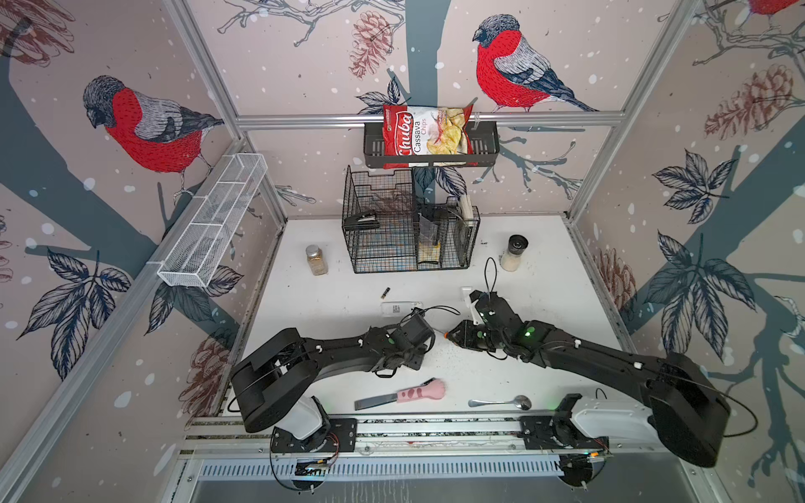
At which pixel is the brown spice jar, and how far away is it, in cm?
(315, 256), 99.2 cm
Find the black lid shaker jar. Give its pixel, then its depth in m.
(511, 260), 1.037 m
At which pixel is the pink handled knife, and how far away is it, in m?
(433, 388), 0.801 m
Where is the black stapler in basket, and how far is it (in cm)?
(360, 221), 91.1 cm
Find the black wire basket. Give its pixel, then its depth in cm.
(380, 224), 89.5 cm
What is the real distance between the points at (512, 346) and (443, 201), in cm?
71.1
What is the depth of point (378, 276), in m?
1.06
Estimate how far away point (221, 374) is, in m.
0.89
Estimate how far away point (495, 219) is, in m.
1.23
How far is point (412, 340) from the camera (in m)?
0.69
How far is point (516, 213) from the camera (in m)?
1.28
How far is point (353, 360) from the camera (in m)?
0.54
